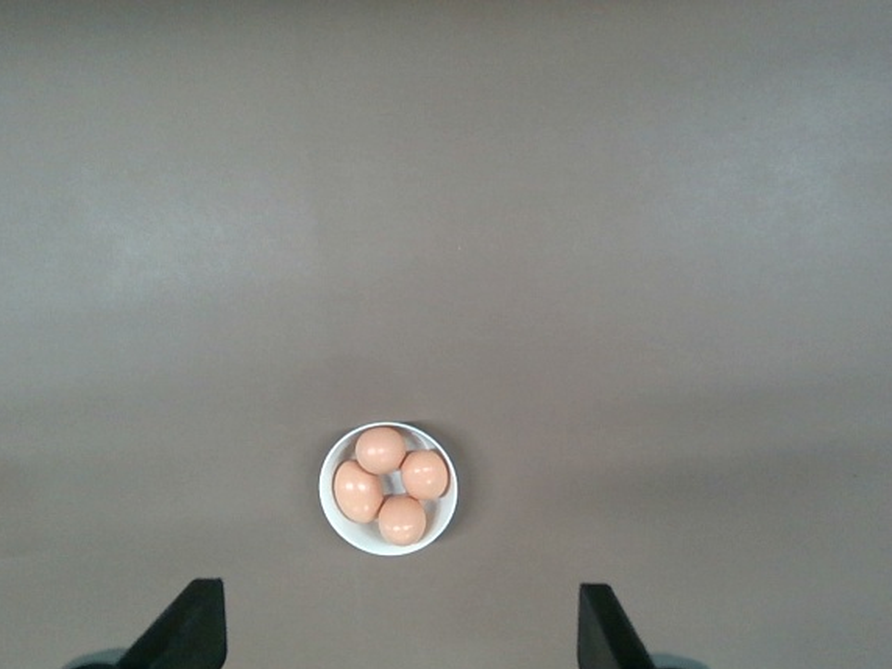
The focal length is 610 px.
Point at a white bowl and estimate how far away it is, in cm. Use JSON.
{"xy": [365, 537], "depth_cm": 53.3}
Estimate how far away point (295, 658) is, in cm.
59.3
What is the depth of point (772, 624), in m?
0.574
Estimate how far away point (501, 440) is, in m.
0.556
